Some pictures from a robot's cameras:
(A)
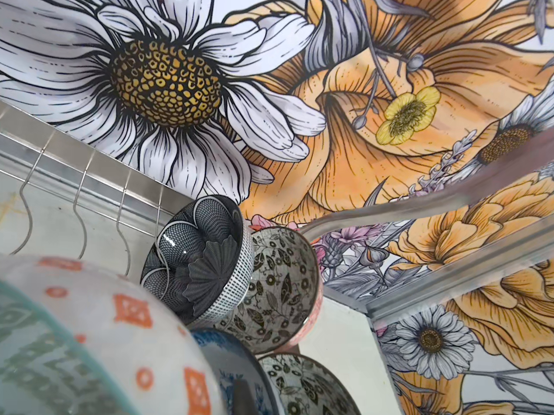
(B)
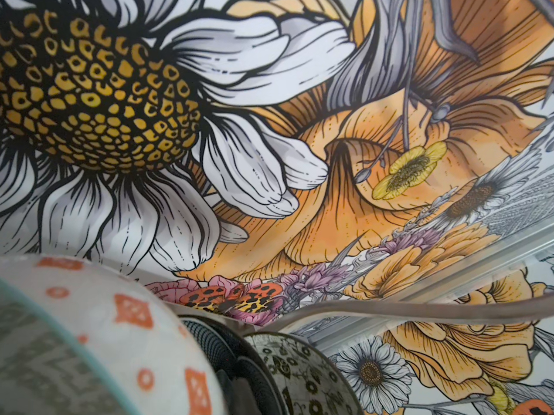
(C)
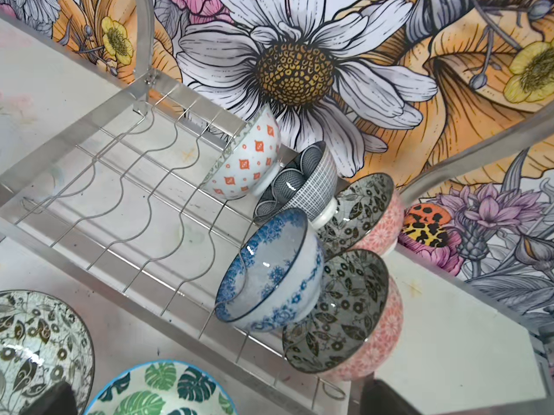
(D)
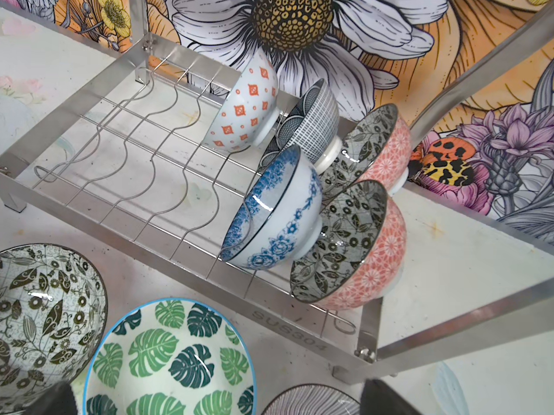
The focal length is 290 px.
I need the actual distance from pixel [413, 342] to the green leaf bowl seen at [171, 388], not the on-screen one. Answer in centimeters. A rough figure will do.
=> 19 cm
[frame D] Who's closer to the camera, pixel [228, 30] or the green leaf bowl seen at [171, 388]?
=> the green leaf bowl seen at [171, 388]
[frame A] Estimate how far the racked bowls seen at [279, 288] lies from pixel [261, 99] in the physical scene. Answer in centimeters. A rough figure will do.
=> 18 cm
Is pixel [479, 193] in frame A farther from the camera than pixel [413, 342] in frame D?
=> yes
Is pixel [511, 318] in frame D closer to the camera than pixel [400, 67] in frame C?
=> yes
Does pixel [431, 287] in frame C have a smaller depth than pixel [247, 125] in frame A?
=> no
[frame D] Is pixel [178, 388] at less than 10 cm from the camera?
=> no
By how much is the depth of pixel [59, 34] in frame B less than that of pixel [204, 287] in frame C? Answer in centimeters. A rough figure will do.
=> 20 cm
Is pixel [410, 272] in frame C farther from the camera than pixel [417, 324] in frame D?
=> yes
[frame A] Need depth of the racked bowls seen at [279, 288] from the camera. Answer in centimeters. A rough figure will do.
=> 31 cm
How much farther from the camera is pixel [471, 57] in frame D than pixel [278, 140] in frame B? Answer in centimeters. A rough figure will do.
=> 20 cm
